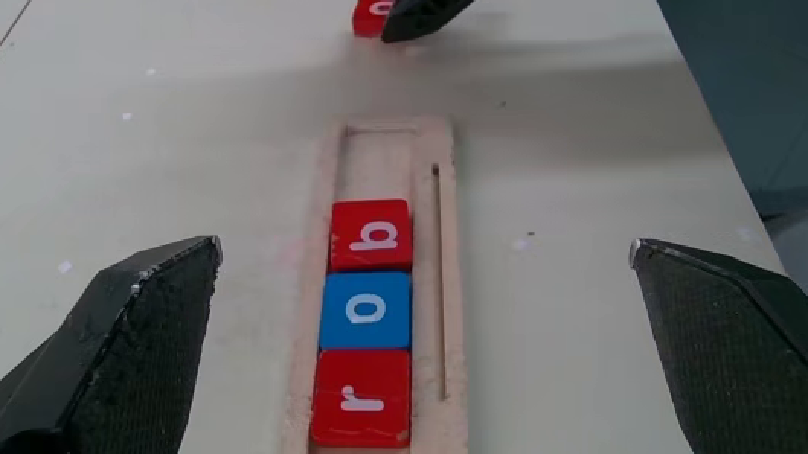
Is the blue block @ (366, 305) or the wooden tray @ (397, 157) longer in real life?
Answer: the wooden tray
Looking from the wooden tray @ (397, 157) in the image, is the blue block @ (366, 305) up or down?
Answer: down
